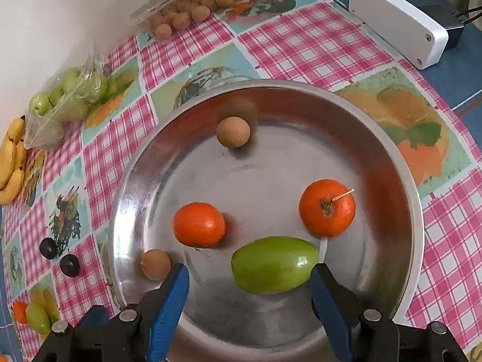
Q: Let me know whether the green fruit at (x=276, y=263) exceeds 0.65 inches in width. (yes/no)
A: Yes.
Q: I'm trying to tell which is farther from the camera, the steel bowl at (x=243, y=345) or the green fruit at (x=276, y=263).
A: The steel bowl.
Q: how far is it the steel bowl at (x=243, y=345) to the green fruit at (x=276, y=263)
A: About 86 millimetres.
